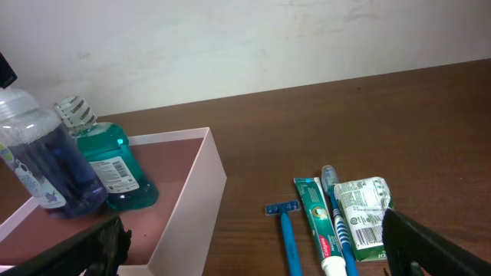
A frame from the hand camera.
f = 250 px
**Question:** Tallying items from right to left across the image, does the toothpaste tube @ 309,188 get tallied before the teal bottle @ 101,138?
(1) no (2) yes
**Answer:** (2)

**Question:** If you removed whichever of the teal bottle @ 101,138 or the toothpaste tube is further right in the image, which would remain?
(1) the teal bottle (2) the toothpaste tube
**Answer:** (1)

